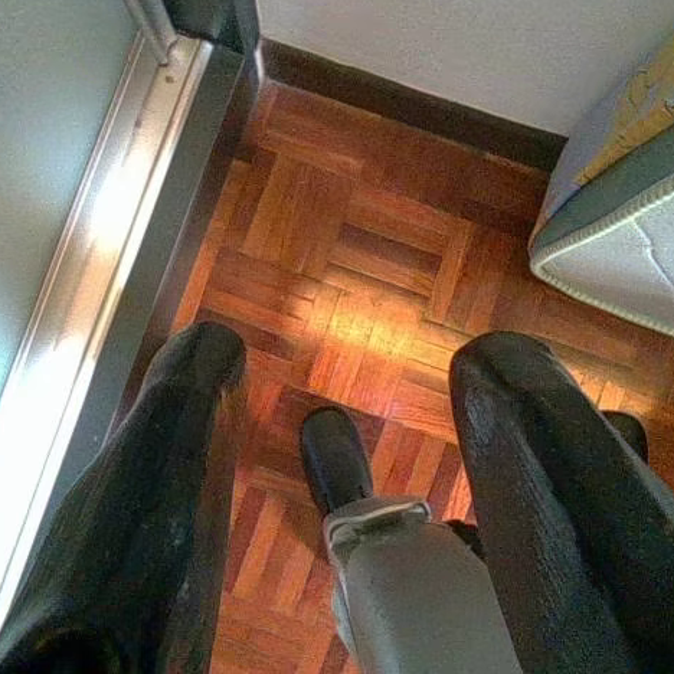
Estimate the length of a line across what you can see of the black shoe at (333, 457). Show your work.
Physical span ≈ 6.5 cm
Edges: (305, 468), (361, 447)
Span in pixels = √((361 - 305)² + (468 - 447)²) = 60 px
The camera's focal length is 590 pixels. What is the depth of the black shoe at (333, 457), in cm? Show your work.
Depth = focal length · physical span / span in pixels = 590 · 6.5 / 60 = 63.9 cm
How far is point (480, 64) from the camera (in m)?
0.537
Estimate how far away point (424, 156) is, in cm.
69.3
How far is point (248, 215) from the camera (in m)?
0.695
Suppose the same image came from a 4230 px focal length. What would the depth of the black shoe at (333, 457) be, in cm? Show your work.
Depth = focal length · physical span / span in pixels = 4230 · 6.5 / 60 = 458.2 cm
